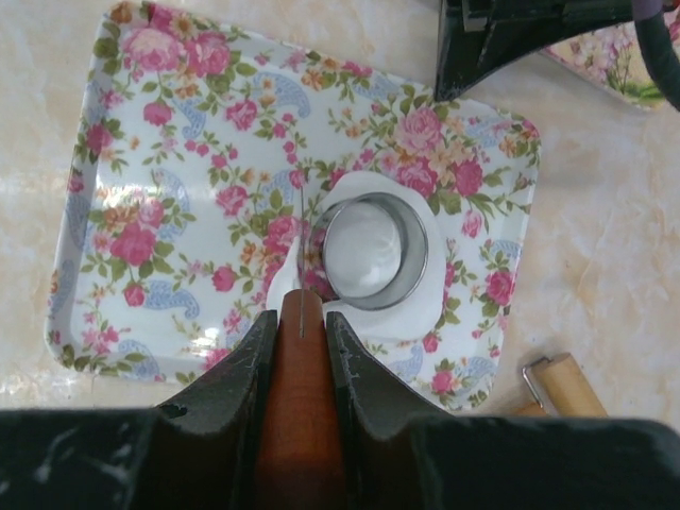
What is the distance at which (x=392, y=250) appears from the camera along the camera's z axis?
0.315 meters

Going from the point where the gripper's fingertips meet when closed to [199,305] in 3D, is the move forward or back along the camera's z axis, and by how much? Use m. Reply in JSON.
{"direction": "forward", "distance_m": 0.135}

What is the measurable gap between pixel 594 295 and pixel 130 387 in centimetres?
35.5

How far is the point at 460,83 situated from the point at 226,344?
0.732 feet

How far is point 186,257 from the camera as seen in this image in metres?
0.279

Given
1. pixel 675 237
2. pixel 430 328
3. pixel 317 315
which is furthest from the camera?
pixel 675 237

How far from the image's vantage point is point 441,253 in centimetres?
32.4

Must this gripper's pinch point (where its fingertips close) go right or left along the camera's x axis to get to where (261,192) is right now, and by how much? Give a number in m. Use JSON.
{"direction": "left", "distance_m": 0.038}

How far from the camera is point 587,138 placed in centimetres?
36.7

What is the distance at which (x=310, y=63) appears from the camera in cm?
29.1

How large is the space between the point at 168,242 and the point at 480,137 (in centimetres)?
22.8

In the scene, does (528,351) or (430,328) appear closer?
(430,328)

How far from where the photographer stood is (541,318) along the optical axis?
36.6 cm

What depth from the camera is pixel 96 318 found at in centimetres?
26.6

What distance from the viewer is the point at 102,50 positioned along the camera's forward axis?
24.9cm

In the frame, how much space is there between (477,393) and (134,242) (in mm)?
267

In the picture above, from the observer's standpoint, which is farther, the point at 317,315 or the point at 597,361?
the point at 597,361

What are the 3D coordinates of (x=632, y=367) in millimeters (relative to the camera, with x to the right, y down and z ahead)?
(248, 95, 399)

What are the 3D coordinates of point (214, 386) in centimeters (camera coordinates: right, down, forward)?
(-2.4, 2.5, 8.5)

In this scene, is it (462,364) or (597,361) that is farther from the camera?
(597,361)

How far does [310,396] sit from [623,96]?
0.376 m

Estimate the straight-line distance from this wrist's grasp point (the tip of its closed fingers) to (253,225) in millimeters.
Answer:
153

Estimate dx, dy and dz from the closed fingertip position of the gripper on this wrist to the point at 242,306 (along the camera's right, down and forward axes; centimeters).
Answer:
(-5.1, 1.1, 14.3)

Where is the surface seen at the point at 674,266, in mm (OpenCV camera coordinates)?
(286, 10, 404)

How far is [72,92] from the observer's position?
256 millimetres

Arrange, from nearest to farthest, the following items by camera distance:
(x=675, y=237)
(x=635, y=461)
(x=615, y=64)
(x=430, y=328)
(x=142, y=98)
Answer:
(x=635, y=461)
(x=142, y=98)
(x=430, y=328)
(x=615, y=64)
(x=675, y=237)

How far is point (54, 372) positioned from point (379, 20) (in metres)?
0.304
